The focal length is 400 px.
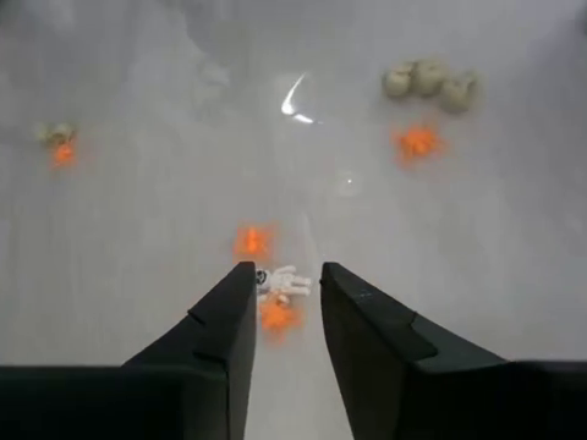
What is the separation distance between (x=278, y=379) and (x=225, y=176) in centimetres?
13.2

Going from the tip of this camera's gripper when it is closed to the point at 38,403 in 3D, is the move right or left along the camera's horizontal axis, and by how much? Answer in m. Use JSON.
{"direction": "left", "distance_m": 0.023}

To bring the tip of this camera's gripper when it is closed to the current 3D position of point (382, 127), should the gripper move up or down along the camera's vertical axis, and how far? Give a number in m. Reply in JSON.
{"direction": "up", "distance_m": 0.072}

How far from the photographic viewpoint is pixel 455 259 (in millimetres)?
205

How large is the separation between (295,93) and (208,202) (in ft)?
0.307

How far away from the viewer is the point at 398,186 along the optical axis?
22.6 centimetres

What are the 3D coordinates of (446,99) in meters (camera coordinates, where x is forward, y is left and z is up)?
(0.224, -0.083, 0.066)

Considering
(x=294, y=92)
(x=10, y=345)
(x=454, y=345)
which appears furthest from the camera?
(x=10, y=345)

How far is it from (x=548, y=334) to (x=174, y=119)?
10.54 inches

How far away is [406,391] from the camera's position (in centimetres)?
6.4

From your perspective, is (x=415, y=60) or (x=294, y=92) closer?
(x=415, y=60)

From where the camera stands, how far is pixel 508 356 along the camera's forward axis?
187 millimetres

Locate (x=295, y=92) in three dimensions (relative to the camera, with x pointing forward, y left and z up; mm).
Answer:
(268, -1, 86)

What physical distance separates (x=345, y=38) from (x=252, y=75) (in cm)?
6.9

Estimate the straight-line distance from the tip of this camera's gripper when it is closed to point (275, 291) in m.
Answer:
0.116

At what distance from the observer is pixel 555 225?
7.71 inches

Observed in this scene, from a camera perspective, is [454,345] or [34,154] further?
[34,154]

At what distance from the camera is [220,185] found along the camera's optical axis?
0.267m

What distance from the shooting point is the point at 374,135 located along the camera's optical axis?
0.240 metres

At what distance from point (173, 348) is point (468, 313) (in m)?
0.172

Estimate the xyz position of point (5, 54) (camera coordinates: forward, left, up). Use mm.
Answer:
(426, 332, 191)

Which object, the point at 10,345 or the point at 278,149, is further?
the point at 10,345

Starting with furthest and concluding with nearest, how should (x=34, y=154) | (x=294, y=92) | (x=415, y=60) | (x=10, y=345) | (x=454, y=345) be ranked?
(x=34, y=154) → (x=10, y=345) → (x=294, y=92) → (x=415, y=60) → (x=454, y=345)

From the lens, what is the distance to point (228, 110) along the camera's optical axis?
284mm

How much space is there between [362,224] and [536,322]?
0.092 metres

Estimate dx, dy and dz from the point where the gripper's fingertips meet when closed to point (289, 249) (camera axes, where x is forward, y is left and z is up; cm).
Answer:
(12.7, 0.4, 0.0)

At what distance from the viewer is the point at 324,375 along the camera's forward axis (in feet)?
0.687
